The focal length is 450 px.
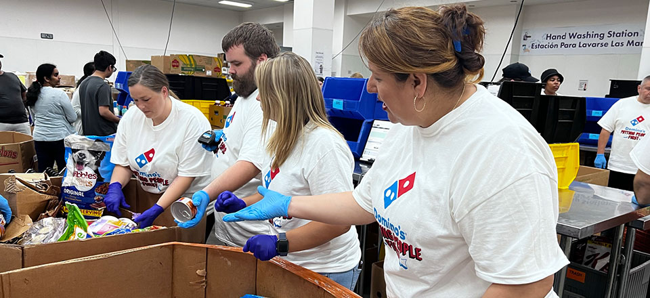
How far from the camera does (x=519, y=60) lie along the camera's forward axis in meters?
8.31

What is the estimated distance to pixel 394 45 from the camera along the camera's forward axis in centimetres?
80

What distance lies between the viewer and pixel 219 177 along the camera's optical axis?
163 cm

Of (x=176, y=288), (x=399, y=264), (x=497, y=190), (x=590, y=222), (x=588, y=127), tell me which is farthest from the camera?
(x=588, y=127)

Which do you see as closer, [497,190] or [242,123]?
[497,190]

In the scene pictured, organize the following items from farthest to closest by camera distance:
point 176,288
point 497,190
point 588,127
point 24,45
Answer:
point 24,45 > point 588,127 > point 176,288 > point 497,190

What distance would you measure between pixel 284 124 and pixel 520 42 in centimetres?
805

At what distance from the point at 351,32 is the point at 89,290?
9.77m

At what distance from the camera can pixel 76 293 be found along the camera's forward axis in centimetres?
118

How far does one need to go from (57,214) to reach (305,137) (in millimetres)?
1282

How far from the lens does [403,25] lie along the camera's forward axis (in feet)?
2.63

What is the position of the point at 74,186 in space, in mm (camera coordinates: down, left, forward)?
(160, 1065, 1907)

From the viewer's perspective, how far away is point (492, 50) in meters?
8.32

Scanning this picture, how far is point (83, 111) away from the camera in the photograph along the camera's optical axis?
384 centimetres

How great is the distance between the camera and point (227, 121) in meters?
1.97

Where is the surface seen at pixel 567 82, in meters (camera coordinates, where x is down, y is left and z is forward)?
(-1.14, -4.17, 7.72)

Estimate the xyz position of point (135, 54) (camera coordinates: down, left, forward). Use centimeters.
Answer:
(-230, 461, 1091)

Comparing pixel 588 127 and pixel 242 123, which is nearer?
pixel 242 123

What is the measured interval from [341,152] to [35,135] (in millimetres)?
3369

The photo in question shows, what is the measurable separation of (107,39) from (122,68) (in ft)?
2.44

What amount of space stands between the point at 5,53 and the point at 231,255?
10.4m

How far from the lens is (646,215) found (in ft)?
6.21

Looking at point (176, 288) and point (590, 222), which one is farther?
point (590, 222)
